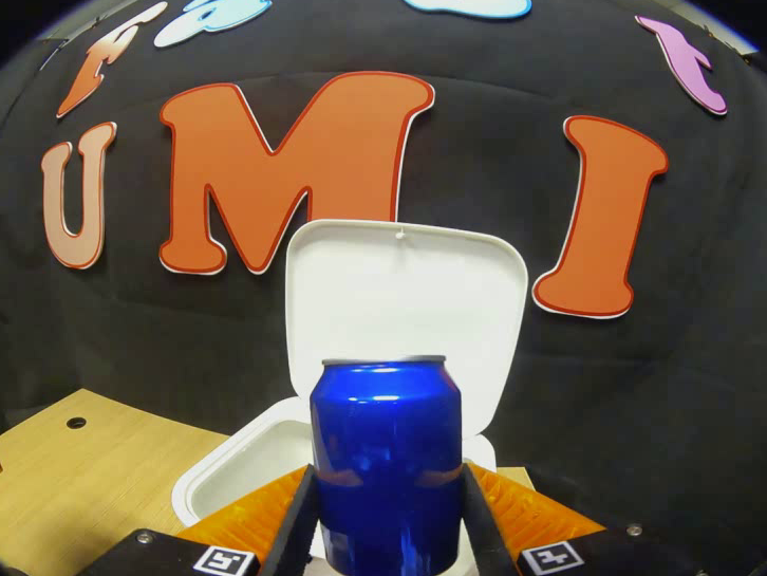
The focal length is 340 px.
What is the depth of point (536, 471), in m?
0.553
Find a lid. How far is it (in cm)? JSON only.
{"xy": [401, 288], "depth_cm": 24.7}
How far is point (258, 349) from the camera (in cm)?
46.2
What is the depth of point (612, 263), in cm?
34.9
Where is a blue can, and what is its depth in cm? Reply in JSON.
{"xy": [382, 402], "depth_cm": 10.5}
